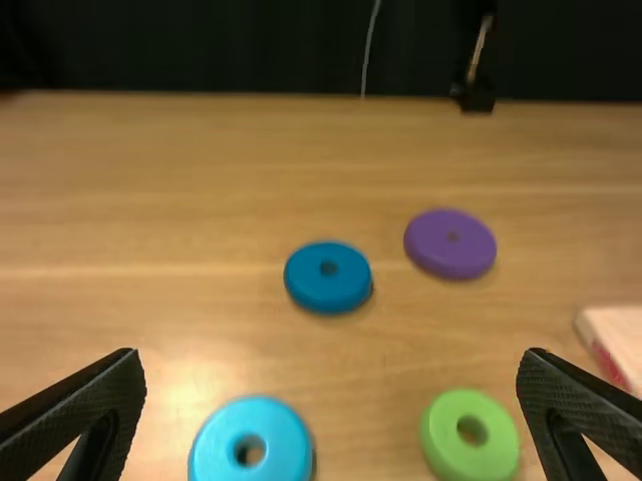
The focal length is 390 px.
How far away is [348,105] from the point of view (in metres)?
0.569

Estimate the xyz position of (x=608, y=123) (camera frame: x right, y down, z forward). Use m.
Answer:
(0.416, -0.169, 0.569)

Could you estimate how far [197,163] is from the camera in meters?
0.435

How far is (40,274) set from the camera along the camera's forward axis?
0.998 ft

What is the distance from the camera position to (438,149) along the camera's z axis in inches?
19.09

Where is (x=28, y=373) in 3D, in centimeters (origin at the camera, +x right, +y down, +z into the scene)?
(-18.5, 8.5, 24.3)

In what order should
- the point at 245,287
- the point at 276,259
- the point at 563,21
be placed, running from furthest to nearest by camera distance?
1. the point at 563,21
2. the point at 276,259
3. the point at 245,287

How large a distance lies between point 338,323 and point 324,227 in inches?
4.21

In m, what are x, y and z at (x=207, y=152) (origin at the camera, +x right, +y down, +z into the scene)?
(-0.136, -0.099, 0.452)

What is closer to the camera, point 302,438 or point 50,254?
point 302,438

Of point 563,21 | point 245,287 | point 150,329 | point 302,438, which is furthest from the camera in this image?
point 563,21

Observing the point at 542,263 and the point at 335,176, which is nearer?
the point at 542,263

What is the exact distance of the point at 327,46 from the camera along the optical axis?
1.814ft

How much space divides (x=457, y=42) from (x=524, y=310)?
0.429m

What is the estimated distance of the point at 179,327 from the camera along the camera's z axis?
274mm

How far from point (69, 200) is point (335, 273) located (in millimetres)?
271

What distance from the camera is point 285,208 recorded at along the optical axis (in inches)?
15.00

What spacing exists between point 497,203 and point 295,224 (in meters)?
0.210

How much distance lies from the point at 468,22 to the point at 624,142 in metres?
0.267

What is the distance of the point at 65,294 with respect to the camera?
0.290 metres

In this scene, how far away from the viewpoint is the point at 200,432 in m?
0.204

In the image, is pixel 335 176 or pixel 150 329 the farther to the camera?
pixel 335 176

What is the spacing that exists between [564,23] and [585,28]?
35 millimetres
